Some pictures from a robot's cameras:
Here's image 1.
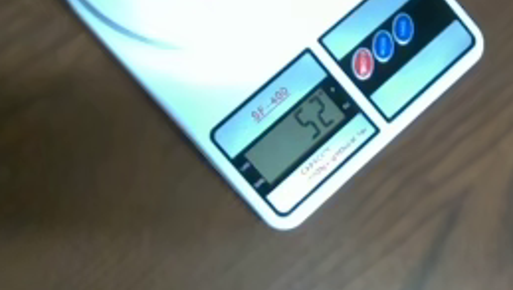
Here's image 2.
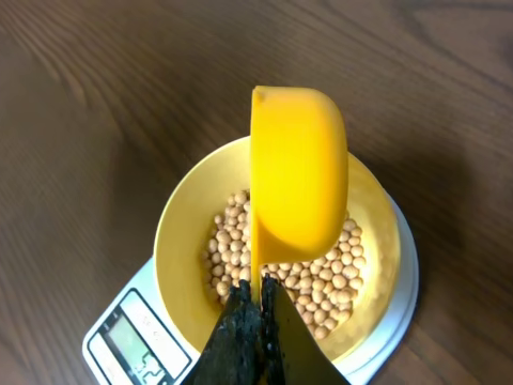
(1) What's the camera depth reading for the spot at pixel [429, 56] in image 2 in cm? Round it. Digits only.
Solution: 28
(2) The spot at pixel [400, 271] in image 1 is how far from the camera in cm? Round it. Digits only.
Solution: 32
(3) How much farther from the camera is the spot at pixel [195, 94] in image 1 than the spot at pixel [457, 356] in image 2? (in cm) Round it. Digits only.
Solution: 12
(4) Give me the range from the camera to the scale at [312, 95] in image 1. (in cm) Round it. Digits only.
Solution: 33
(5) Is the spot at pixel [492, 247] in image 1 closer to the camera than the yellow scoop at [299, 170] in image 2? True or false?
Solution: false
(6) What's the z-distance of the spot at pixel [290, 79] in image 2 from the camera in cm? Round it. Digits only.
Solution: 31
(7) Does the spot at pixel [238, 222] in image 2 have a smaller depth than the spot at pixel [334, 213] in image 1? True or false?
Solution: true
